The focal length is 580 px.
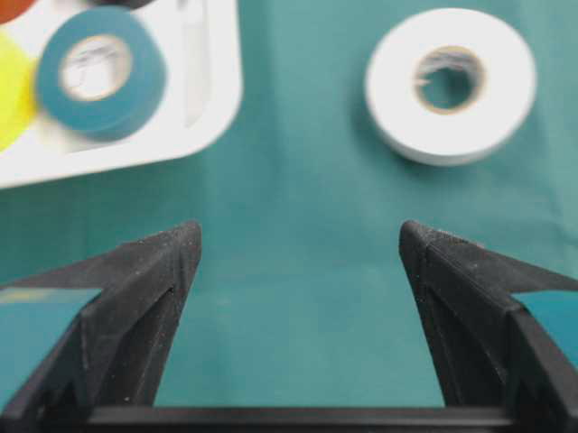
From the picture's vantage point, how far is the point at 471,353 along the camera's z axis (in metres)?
0.127

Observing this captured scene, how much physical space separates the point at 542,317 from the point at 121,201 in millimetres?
255

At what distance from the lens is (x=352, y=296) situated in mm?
281

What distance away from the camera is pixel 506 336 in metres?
0.096

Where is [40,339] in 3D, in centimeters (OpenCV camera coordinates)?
(-3.7, 2.0, 8.9)

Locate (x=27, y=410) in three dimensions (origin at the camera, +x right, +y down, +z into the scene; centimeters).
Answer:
(-3.4, 2.7, 7.7)

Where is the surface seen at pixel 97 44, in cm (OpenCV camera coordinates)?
(-10.1, -9.2, 31.5)

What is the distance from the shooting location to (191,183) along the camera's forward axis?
307 mm

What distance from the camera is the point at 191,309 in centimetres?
29.3

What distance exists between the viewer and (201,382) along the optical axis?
0.285 metres

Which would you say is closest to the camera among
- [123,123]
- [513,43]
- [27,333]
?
[27,333]

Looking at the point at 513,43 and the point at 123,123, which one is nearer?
the point at 513,43

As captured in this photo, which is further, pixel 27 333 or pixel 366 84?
pixel 366 84

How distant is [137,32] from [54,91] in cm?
5.5

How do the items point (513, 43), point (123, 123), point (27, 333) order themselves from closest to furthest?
1. point (27, 333)
2. point (513, 43)
3. point (123, 123)

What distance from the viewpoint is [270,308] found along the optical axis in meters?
0.287

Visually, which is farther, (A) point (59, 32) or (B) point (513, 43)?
(A) point (59, 32)

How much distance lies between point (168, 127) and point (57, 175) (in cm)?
6.6

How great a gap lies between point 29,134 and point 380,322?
0.221m

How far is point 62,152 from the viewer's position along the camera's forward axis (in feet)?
1.056

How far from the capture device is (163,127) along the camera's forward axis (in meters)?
0.315

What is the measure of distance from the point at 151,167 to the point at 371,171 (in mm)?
119

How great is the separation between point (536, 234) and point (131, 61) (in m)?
0.222
